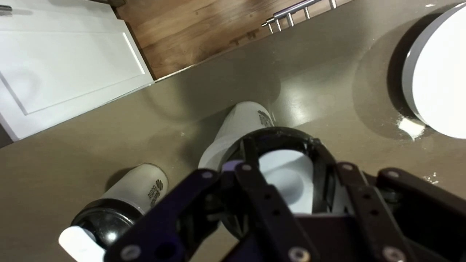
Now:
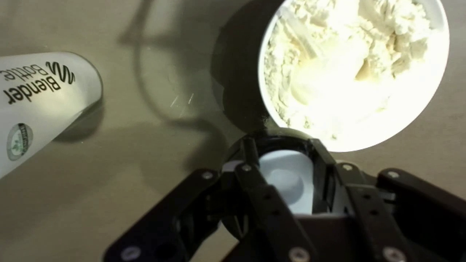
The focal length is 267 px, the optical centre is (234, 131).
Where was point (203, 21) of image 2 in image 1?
[345, 59]
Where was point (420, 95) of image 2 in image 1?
out of view
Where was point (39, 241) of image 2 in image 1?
[219, 248]
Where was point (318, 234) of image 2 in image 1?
on the gripper
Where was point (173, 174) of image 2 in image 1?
hidden
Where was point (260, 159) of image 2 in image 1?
moved
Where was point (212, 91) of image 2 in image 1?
[354, 108]
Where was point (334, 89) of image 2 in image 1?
out of view
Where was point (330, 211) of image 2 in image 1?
on the gripper
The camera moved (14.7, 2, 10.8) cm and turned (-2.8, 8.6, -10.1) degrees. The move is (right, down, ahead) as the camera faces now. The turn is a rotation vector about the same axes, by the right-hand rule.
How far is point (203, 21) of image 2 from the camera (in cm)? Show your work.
Match in image 1: (345, 59)
Lens distortion: small
With the camera's turn undone = (345, 59) rotated by (2.8, -8.6, 10.1) degrees = (313, 65)
Parallax in x = 313 − 203 = 110 px
Pixels from centre = 313 − 234 = 79 px
Depth = (focal length × move right − pixels from centre × move ahead) / parallax = (267 × 14.7 − 79 × 10.8) / 110 = (3924.9 − 853.2) / 110 = 3071.7 / 110 = 27.9 cm
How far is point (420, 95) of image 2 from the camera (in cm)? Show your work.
Match in image 1: out of view, so can't triangulate
Depth ≈ 25.0 cm
